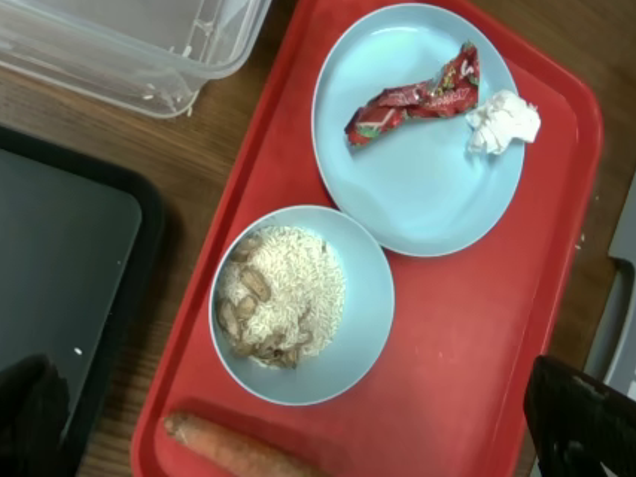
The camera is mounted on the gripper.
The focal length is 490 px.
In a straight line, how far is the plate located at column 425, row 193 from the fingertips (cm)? 29.7 cm in a straight line.
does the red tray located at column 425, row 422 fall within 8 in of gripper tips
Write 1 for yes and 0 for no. 0
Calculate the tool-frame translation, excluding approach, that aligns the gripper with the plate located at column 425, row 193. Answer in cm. To center the plate located at column 425, row 193 on the tool axis, the gripper moves 9.9 cm right and 7.9 cm down.
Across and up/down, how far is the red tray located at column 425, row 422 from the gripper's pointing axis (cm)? You'd move 10.1 cm right and 24.0 cm down.
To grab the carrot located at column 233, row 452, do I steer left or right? Going by the photo, left.
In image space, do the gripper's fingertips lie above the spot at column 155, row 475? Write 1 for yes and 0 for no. 1.
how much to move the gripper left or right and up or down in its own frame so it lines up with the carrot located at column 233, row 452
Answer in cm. Move the gripper 3.8 cm left and 19.2 cm down.
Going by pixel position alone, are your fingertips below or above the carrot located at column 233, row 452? In the photo, the fingertips are above the carrot located at column 233, row 452.
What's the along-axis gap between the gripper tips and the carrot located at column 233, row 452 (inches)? About 5.1 in along the axis.
